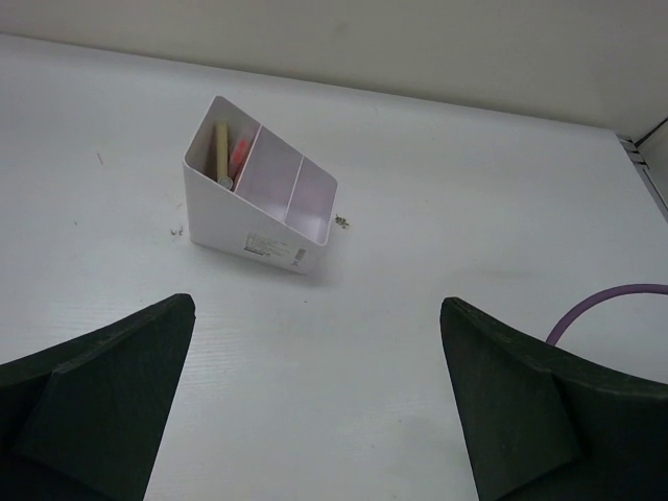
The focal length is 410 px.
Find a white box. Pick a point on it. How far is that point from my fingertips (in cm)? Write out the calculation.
Where the fingertips would meet: pixel (314, 303), depth: about 14.9 cm
White box: pixel (265, 224), depth: about 39.3 cm
Forward = object depth - fingertip depth = 39.3 - 14.9 = 24.4 cm
Right of the fingertips: about -5.6 cm
Down from the fingertips: about -4.8 cm
Straight-line distance = sqrt(forward^2 + right^2 + down^2) = sqrt(24.4^2 + (-5.6)^2 + (-4.8)^2) = 25.5 cm
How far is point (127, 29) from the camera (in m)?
0.530
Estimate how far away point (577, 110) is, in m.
0.766
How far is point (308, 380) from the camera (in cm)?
41.4
